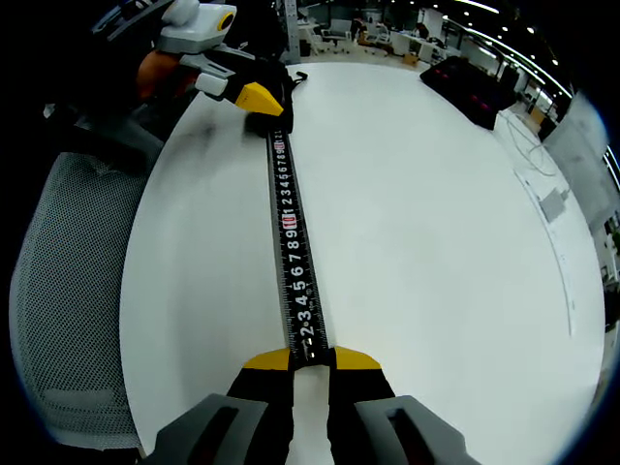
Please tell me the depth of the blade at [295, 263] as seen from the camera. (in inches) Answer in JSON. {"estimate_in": 5.2}
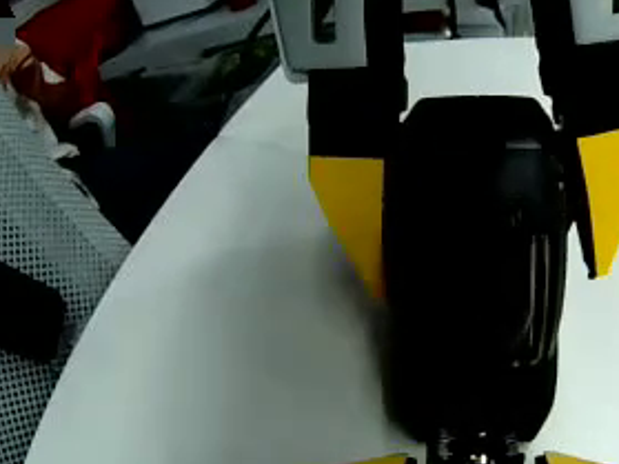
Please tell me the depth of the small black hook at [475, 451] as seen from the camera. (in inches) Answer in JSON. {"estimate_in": 4.6}
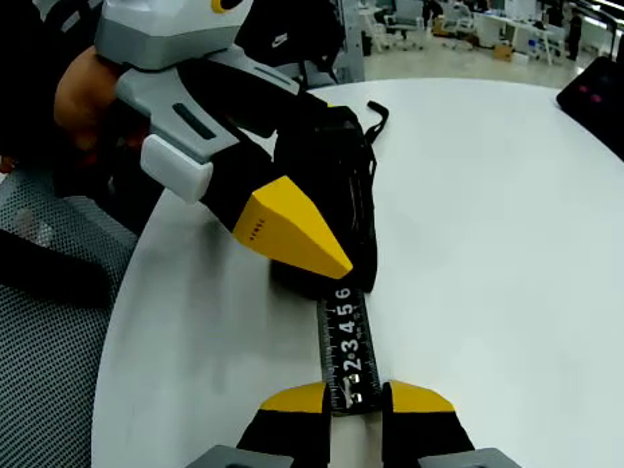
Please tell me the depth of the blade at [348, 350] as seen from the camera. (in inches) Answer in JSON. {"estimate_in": 4.6}
